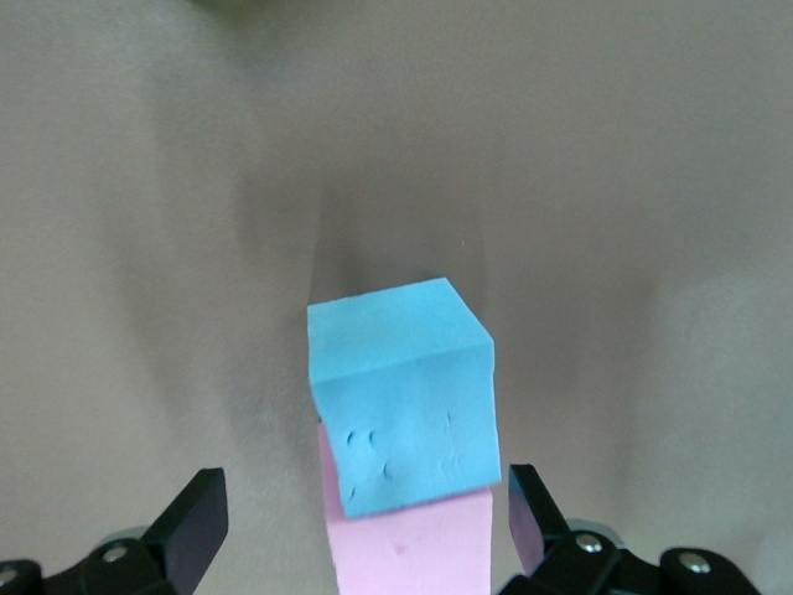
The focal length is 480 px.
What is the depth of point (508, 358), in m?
0.22
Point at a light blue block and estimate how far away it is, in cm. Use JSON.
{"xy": [400, 356], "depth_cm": 14.5}
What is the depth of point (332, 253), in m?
0.19
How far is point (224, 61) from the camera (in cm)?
15.6
